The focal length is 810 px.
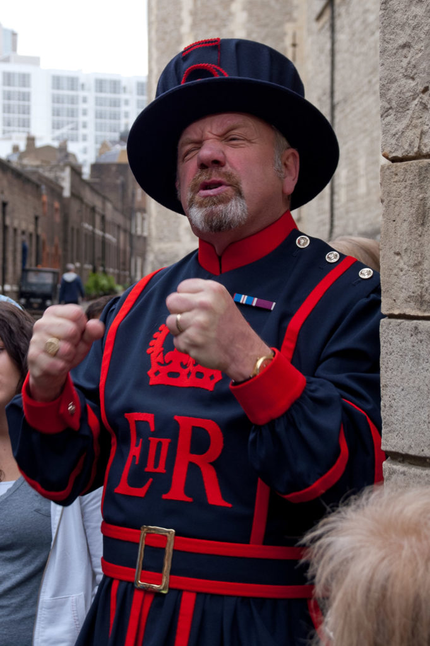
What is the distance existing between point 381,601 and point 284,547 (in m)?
0.68

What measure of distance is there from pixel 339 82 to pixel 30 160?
117 feet

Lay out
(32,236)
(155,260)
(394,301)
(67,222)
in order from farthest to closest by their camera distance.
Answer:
(67,222), (32,236), (155,260), (394,301)

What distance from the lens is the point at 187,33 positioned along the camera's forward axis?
834 inches

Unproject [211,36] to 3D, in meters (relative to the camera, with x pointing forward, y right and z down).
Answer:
(20.95, -0.10, -7.42)

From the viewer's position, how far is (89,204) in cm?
4688

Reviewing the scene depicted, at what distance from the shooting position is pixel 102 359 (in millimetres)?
2094

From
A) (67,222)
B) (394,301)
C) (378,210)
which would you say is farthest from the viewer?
(67,222)

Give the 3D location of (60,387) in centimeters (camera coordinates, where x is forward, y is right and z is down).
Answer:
(183, -35, 15)

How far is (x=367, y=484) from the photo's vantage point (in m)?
1.71

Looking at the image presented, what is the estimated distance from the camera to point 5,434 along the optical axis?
3014mm

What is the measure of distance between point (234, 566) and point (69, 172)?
132ft

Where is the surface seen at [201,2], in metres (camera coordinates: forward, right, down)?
(20.69, -0.34, -8.18)

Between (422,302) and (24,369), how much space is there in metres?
1.74

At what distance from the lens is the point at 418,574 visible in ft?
3.48

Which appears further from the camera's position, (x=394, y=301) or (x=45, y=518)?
(x=45, y=518)

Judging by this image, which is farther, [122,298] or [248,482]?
[122,298]

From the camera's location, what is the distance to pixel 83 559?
270 centimetres

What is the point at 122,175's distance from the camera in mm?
63188

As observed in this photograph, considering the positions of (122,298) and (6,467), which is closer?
(122,298)

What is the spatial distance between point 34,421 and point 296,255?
755mm

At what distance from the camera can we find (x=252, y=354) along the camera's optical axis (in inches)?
61.7

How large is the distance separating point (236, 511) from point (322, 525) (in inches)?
7.8
